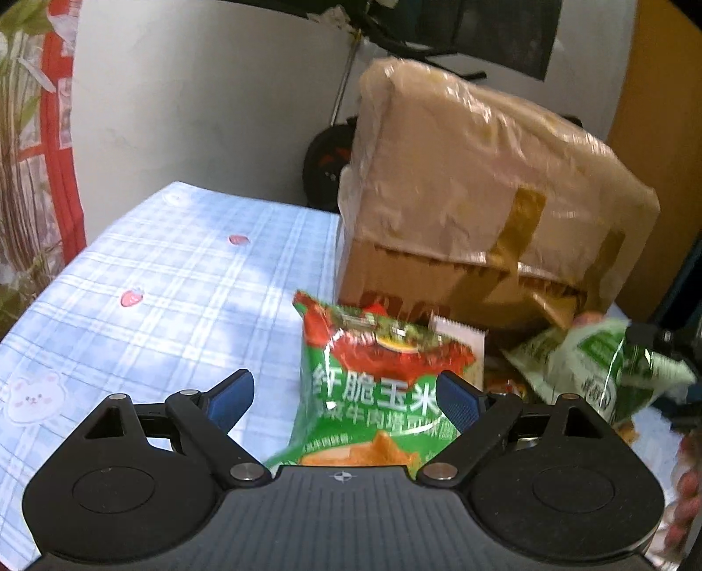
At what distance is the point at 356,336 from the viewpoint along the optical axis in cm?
18.3

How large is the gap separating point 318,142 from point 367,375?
53.18 inches

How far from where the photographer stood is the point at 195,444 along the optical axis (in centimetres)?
6.7

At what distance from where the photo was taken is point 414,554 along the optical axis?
0.124ft

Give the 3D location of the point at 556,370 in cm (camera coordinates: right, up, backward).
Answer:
(17.1, -6.0, -21.9)

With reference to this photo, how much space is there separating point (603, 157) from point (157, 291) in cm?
41.5

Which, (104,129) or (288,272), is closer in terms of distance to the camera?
(288,272)

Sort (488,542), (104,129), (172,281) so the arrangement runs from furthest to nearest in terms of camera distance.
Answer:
(104,129) → (172,281) → (488,542)

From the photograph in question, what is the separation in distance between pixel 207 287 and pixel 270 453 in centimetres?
18.4

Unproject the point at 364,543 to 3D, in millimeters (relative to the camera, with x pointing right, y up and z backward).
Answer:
(3, -39, -41)

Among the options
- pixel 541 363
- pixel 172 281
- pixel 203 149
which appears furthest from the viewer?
pixel 203 149

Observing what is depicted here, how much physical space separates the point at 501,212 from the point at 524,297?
0.091m

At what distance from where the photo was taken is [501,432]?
71mm

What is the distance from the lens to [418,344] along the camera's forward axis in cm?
19.0

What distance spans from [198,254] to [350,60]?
4.823 ft

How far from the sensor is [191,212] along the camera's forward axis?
1.420 feet

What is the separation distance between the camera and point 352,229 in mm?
236

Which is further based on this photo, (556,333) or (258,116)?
(258,116)

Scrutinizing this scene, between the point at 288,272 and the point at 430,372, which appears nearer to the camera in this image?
the point at 430,372

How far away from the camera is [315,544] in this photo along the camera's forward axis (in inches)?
1.59

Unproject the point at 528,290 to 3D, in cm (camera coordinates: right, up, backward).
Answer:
(16.4, 0.5, -25.8)

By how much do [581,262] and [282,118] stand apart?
133.3 centimetres

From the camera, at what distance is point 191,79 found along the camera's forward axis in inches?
33.02
